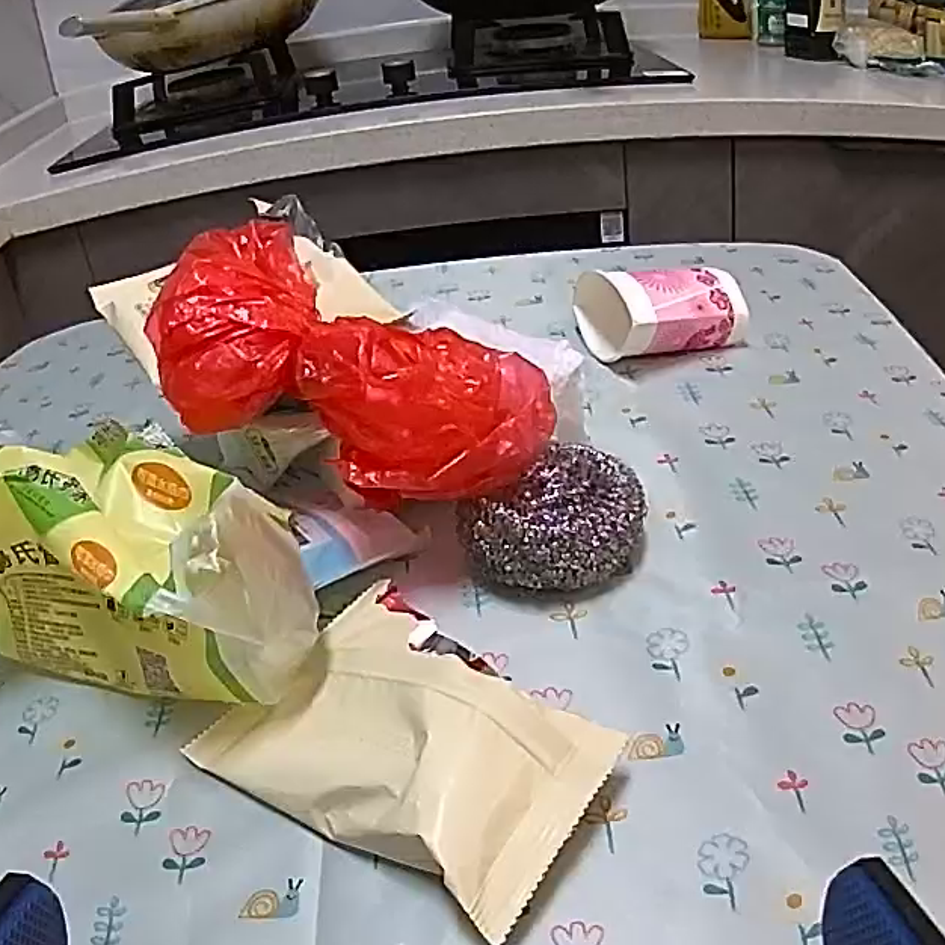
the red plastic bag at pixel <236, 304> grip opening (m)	0.066
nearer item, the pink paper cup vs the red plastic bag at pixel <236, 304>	red plastic bag
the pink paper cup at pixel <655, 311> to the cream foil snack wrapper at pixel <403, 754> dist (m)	0.311
